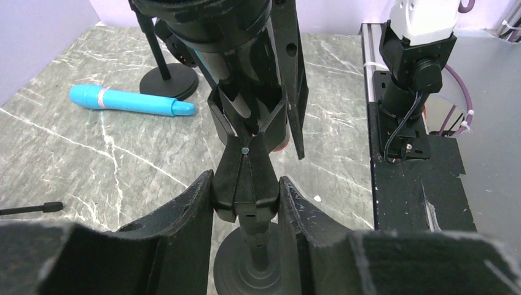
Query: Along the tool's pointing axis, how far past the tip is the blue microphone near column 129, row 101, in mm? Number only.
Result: 278
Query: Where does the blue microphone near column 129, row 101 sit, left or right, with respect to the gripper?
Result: left
